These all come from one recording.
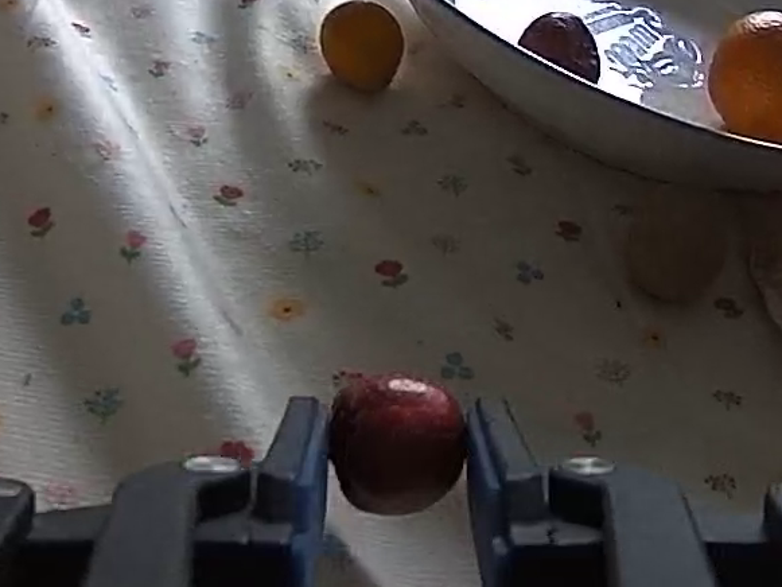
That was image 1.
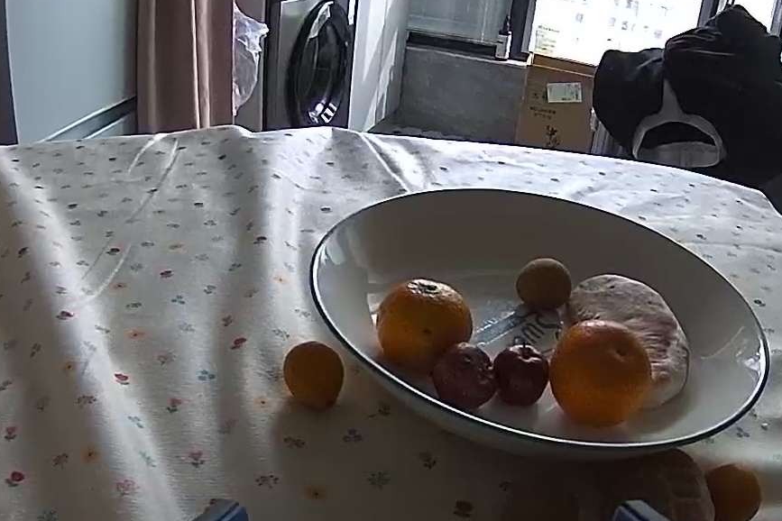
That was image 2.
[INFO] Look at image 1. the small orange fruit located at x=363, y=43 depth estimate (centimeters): 28.6
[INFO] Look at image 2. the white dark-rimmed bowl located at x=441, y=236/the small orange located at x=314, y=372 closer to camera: small orange
